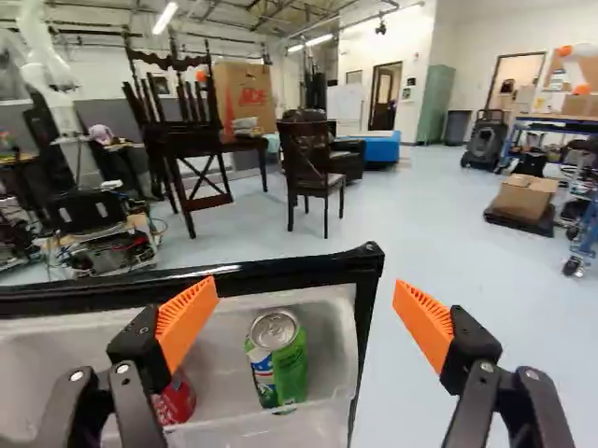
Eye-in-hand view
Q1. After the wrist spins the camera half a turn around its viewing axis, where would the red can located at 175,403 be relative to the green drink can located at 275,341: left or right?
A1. Right

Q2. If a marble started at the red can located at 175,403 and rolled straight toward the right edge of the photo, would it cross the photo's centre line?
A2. Yes

